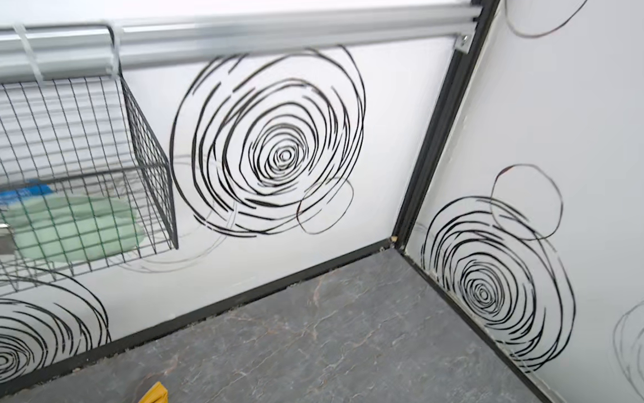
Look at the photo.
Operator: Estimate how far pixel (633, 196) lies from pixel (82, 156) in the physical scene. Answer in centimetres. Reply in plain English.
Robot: The vector from pixel (82, 156) to pixel (633, 196) has a length of 66.5 centimeters.
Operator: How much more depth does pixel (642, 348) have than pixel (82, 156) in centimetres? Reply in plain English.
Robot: The depth gap between pixel (82, 156) and the farther pixel (642, 348) is 12.7 centimeters.
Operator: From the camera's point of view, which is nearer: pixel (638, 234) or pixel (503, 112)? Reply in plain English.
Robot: Depth-wise, of pixel (638, 234) and pixel (503, 112), the nearer is pixel (638, 234).
